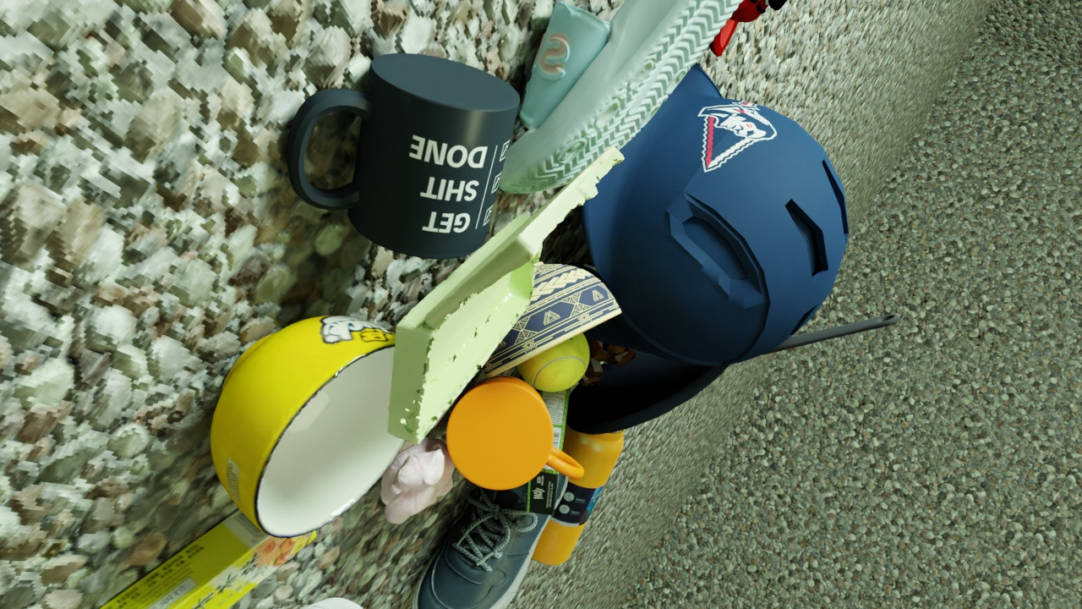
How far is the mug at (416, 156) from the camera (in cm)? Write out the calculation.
Edge pixels: (286, 146), (509, 146)
Actual size ≈ 10.7 cm
Size in the image = 509 - 286 = 223 px
Focal length ≈ 780 px
Depth = focal length × actual size / size in the image = 780 × 10.7 / 223 = 37.4 cm
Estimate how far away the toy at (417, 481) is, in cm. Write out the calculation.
Edge pixels: (381, 500), (450, 458)
Actual size ≈ 6.3 cm
Size in the image = √((450 - 381)² + (500 - 458)²) = 81 px
Depth = focal length × actual size / size in the image = 780 × 6.3 / 81 = 60.7 cm
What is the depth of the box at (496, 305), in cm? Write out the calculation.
Edge pixels: (614, 147), (389, 431)
Actual size ≈ 20.0 cm
Size in the image = √((614 - 389)² + (431 - 147)²) = 362 px
Depth = focal length × actual size / size in the image = 780 × 20.0 / 362 = 43.1 cm
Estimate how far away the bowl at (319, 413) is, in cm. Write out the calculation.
Edge pixels: (306, 318), (306, 532)
Actual size ≈ 11.2 cm
Size in the image = 532 - 318 = 214 px
Depth = focal length × actual size / size in the image = 780 × 11.2 / 214 = 40.8 cm
